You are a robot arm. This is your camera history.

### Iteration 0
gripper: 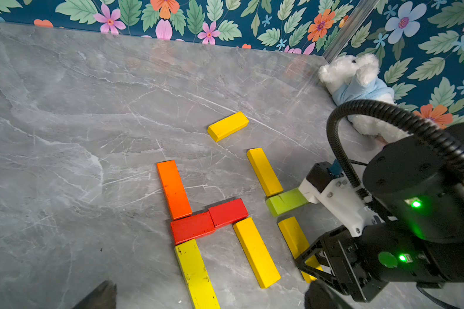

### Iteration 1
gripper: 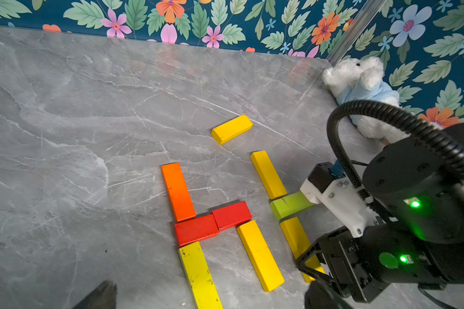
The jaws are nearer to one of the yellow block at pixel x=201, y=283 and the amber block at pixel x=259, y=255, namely the yellow block.
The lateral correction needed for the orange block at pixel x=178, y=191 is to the left.

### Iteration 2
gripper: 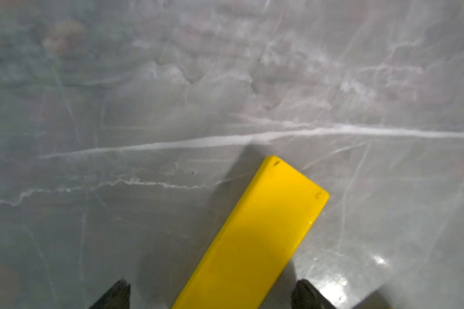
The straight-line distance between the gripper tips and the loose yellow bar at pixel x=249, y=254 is 2.5 cm.
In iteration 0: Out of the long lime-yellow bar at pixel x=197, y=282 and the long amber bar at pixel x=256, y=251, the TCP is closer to the long lime-yellow bar.
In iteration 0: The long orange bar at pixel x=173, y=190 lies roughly 21.2 cm from the fingertips.
